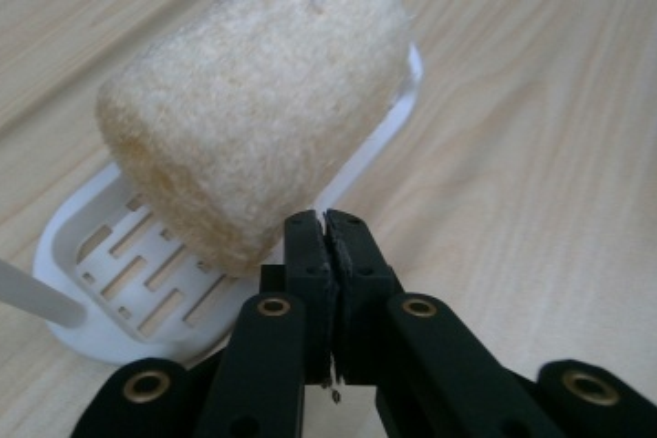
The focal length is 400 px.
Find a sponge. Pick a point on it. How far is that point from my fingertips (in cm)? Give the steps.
Where the fingertips would meet: pixel (322, 241), depth ~ 11.2 cm
Sponge: pixel (239, 112), depth ~ 9.7 cm
Ahead = object depth - fingertip depth = 9.7 - 11.2 = -1.5 cm
Right of the fingertips ~ -2.2 cm
Down from the fingertips ~ -3.3 cm
Straight-line distance = sqrt(ahead**2 + right**2 + down**2) = sqrt((-1.5)**2 + (-2.2)**2 + (-3.3)**2) = 4.2 cm
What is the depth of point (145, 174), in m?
0.107
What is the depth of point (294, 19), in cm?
10.6
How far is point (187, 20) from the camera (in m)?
0.191
